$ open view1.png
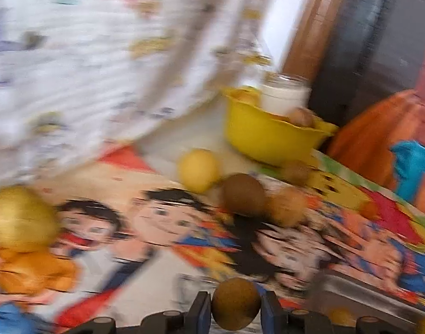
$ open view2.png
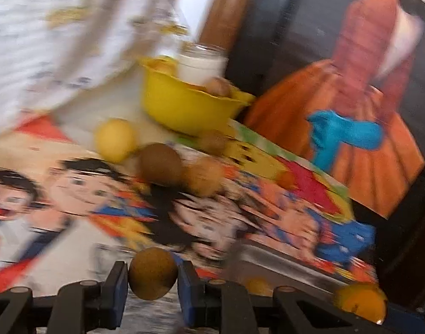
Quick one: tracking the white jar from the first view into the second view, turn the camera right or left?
left

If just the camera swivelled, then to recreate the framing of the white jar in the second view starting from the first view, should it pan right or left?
right

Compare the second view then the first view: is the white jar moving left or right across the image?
right

